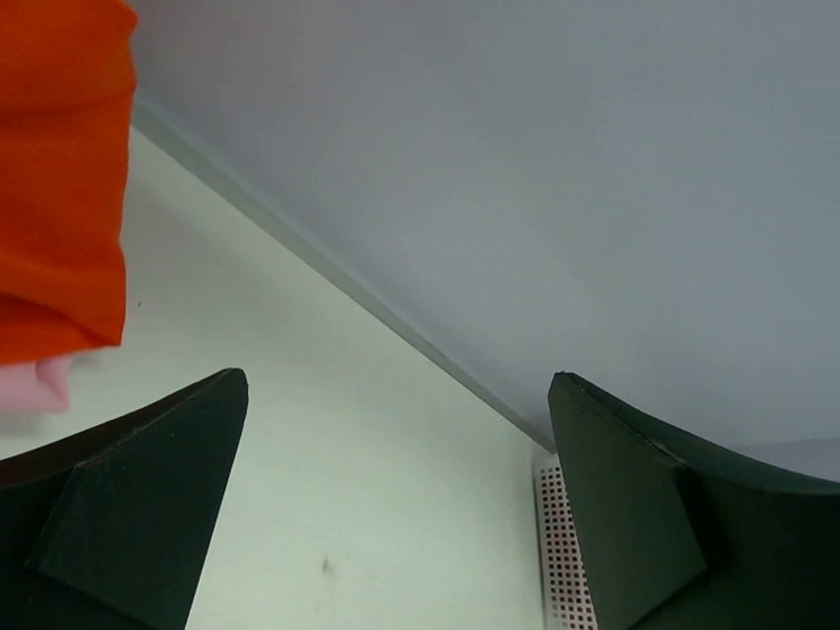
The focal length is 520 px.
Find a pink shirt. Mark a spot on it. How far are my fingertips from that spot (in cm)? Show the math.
Where the fingertips would meet: at (394, 382), depth ~ 14.9 cm
Pink shirt: at (33, 383), depth ~ 24.8 cm
Forward = object depth - fingertip depth = 24.8 - 14.9 = 9.9 cm
Right of the fingertips ~ -18.0 cm
Down from the fingertips ~ 1.3 cm
Distance = sqrt(forward**2 + right**2 + down**2) = sqrt(9.9**2 + (-18.0)**2 + 1.3**2) = 20.6 cm
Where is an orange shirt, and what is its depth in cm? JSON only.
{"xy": [59, 171], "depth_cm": 23.7}
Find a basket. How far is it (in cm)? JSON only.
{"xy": [562, 551], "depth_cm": 72.8}
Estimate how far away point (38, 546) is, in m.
0.068
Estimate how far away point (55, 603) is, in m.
0.074
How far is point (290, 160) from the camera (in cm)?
43.7
